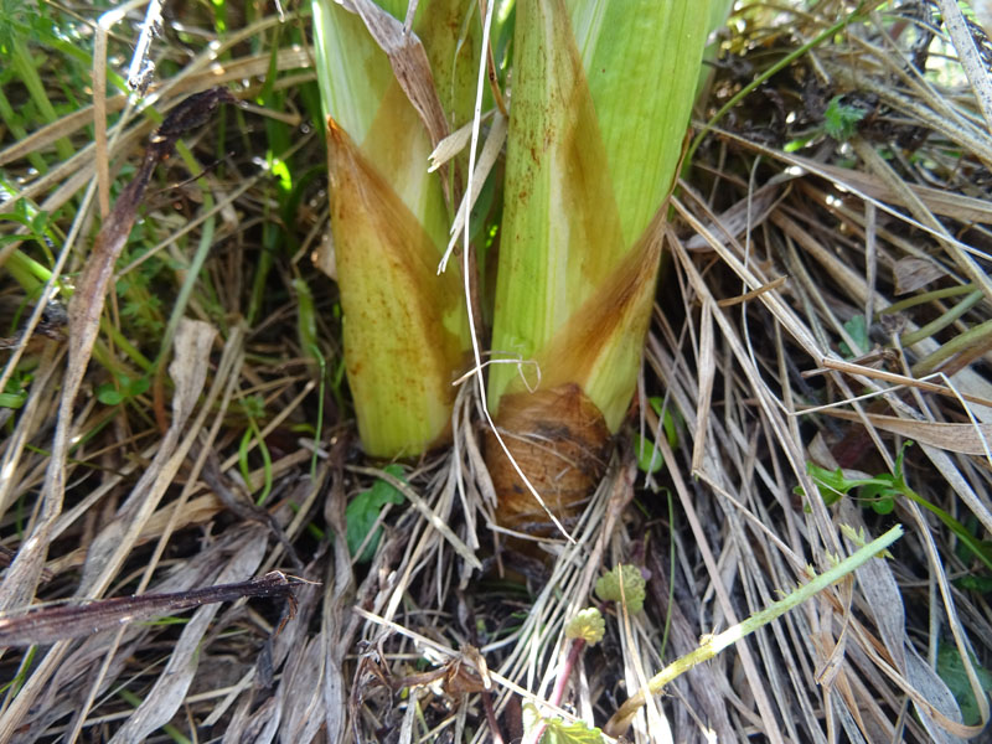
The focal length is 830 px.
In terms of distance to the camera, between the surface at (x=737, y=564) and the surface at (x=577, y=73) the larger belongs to the surface at (x=737, y=564).
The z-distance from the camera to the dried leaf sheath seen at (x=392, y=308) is 17 centimeters.
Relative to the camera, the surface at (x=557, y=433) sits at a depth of 17 centimeters.
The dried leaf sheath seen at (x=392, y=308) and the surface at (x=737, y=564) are 9 centimeters apart.
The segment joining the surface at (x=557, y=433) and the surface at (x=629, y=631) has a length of 4 centimeters.
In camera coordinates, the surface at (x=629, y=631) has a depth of 16 centimeters.
